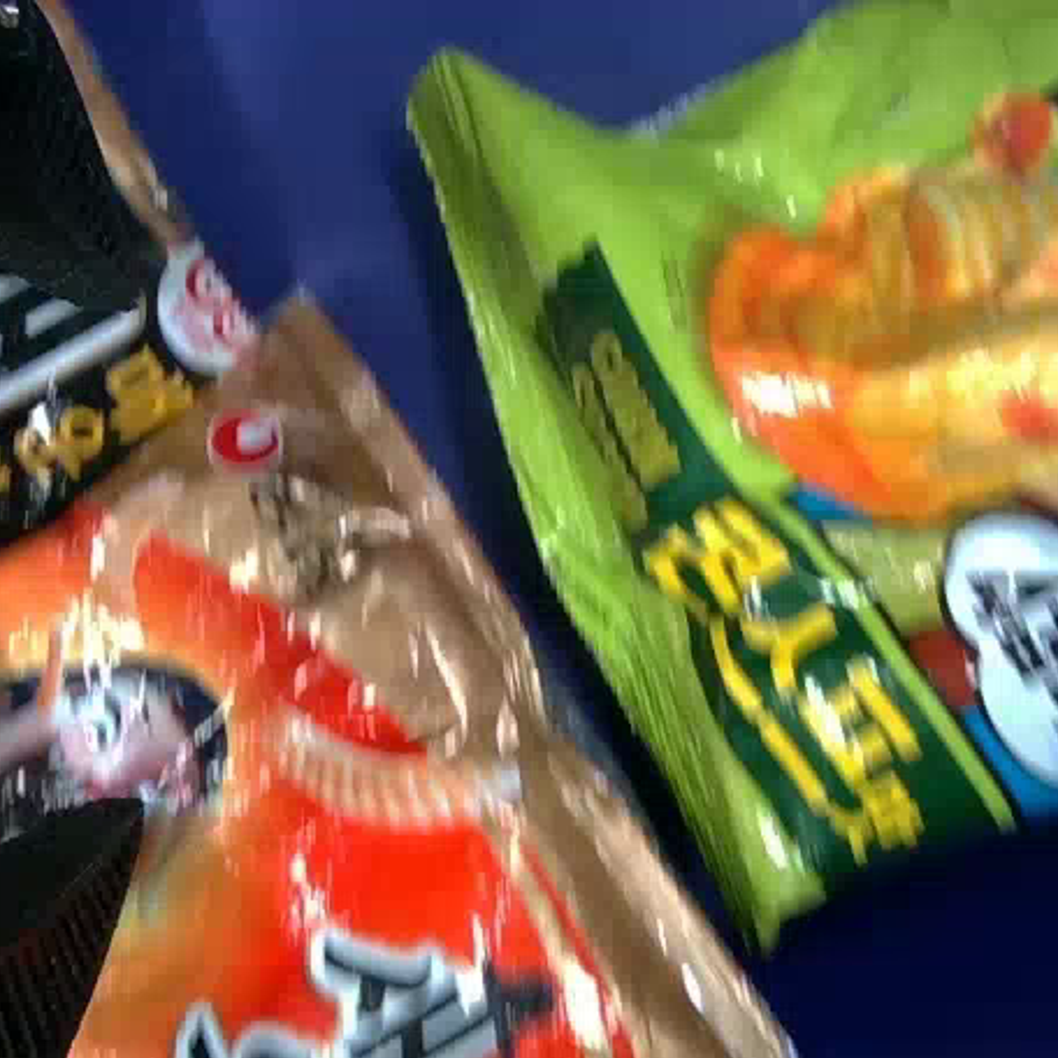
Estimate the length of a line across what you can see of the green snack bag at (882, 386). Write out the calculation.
Actual size ≈ 14.3 cm
Edge pixels: (783, 50), (1013, 827)
Size in pixels = √((1013 - 783)² + (827 - 50)²) = 810 px
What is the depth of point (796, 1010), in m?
0.181
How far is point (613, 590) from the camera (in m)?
0.169
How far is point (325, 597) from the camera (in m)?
0.156
